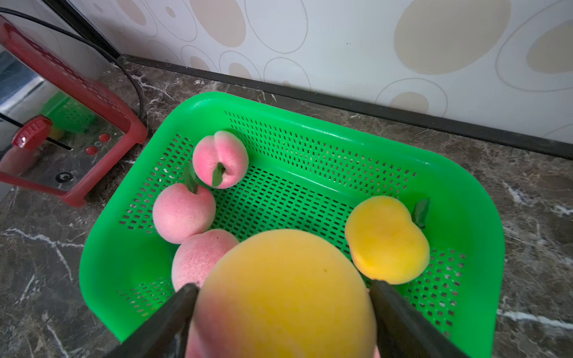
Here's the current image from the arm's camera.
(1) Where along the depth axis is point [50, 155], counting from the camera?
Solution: Point [50, 155] lies at roughly 30.3 centimetres from the camera.
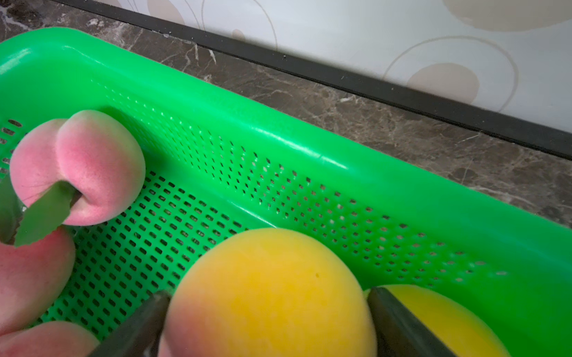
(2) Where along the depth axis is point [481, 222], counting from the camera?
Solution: Point [481, 222] lies at roughly 8.7 centimetres from the camera.
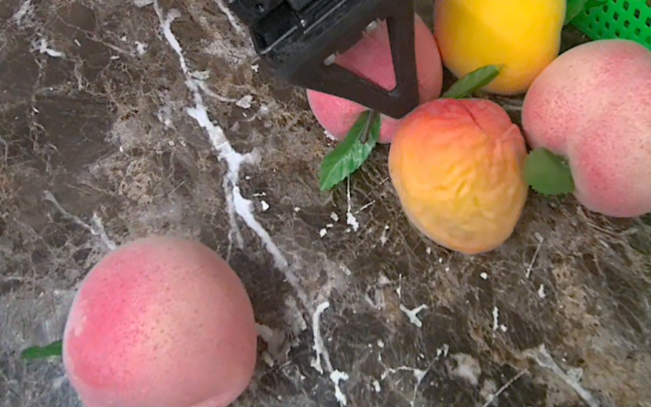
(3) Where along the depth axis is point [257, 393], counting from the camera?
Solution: Point [257, 393] lies at roughly 27.5 centimetres from the camera.
